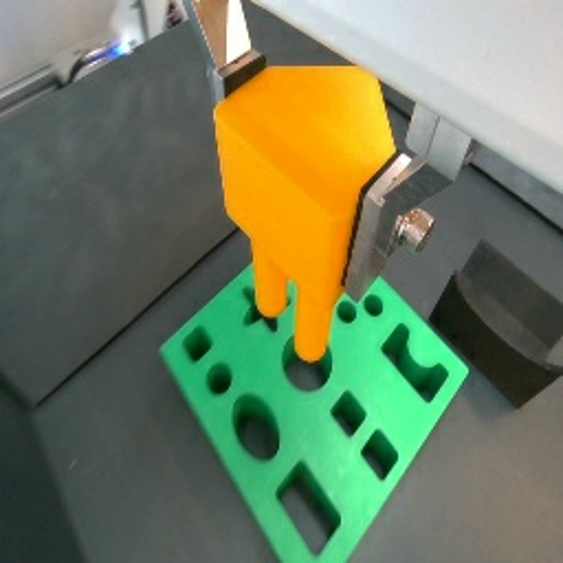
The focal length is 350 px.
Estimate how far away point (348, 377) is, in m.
0.353
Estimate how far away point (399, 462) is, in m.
0.317
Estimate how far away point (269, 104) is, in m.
0.138
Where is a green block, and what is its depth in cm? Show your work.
Location: (306, 418)
Opposite edges: (230, 474), (407, 307)
Size in pixels = √((407 − 230)² + (474 − 307)²) = 243 px
Physical size ≈ 23.2 cm
Depth = focal length × physical size / size in pixels = 350 × 23.2 / 243 = 33.4 cm
